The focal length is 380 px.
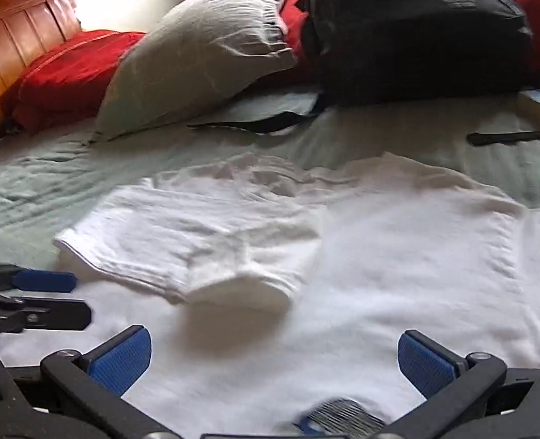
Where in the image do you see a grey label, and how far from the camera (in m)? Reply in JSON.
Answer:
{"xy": [341, 414], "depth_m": 0.189}

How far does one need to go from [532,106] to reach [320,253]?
403mm

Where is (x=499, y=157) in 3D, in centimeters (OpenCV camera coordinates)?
(25.2, -7.1, 36.6)

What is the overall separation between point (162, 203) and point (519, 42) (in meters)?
0.50

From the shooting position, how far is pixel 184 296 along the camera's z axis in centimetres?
29.2

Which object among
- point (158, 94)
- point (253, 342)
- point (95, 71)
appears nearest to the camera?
point (253, 342)

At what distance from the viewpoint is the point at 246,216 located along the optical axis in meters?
0.37

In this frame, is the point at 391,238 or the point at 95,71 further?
the point at 95,71

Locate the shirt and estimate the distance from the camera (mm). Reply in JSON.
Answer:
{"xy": [392, 259], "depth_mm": 277}

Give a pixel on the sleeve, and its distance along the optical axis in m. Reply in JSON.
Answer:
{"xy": [237, 285], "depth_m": 0.265}

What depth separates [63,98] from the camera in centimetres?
91.6

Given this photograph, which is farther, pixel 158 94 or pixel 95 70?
pixel 95 70

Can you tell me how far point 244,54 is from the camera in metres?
0.61

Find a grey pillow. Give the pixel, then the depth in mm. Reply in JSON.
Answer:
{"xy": [206, 47], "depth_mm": 636}

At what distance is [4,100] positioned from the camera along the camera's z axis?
3.378 ft

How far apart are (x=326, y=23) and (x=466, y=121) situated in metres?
0.22

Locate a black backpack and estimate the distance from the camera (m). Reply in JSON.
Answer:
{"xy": [413, 21], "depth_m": 0.409}

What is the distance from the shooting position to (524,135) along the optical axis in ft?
1.31

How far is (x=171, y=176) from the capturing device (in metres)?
0.48

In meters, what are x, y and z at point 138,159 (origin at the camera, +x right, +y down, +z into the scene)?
(-0.212, -0.099, 0.592)

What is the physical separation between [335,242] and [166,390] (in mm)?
173

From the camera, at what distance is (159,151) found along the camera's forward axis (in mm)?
592
